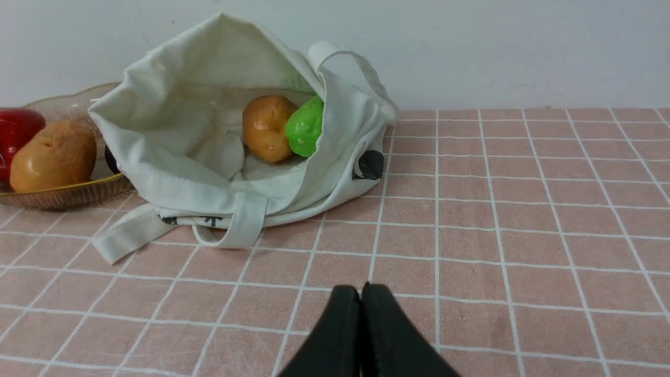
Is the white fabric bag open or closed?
The white fabric bag is open.
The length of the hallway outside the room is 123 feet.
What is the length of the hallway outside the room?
The hallway outside the room is 123 feet long.
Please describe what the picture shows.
The picture shows a white fabric bag holding a brown item and a green item, beside a shallow container with red and brown items, on a brownish surface with a grid of pale lines, with dark gripper tips at the bottom edge.
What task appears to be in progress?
The task appears to involve moving produce-like items between a bag and a shallow container.
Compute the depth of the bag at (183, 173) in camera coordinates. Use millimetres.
approximately 392mm
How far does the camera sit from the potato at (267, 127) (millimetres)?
approximately 466mm
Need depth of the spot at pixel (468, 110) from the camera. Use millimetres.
approximately 599mm
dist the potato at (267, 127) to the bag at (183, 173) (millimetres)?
approximately 105mm
